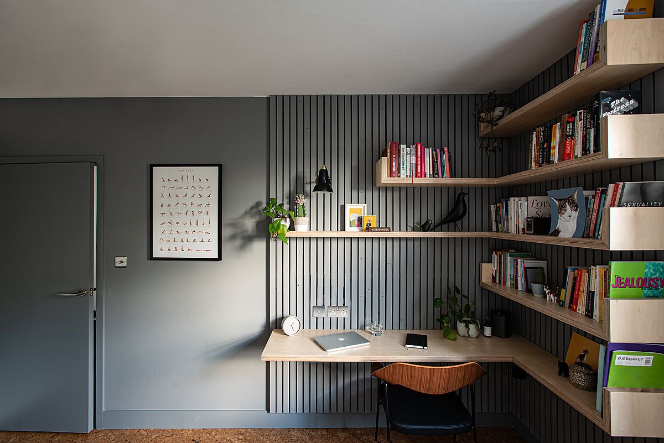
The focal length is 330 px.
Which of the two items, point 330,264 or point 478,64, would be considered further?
point 330,264

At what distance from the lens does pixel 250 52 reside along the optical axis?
73.4 inches

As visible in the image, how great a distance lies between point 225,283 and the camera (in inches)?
99.2

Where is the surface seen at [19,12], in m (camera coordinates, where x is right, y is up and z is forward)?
(-1.40, 0.94, 1.49)

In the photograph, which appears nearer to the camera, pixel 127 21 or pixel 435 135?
pixel 127 21

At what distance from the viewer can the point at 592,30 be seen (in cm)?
142

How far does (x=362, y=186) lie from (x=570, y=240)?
1.34m

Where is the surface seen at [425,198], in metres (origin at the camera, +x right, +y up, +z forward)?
(0.71, 0.17, 2.51)

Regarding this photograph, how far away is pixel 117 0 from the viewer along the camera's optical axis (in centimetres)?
140

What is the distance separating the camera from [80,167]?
249 cm

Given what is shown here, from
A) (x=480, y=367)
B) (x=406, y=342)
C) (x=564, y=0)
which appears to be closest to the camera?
(x=564, y=0)

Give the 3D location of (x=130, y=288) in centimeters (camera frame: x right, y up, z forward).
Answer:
(-153, -51, 252)

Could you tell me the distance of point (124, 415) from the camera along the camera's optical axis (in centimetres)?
250

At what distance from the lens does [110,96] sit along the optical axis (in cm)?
253

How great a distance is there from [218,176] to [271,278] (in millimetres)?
868

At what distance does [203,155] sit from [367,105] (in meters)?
1.30

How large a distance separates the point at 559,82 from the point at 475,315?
159cm

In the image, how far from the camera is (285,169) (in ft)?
8.22

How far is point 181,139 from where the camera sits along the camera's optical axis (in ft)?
8.31

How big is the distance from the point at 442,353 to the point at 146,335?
2140 millimetres

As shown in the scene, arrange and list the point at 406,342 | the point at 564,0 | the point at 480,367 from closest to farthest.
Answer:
the point at 564,0, the point at 480,367, the point at 406,342

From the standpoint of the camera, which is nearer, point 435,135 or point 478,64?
point 478,64

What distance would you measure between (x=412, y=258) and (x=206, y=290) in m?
1.58
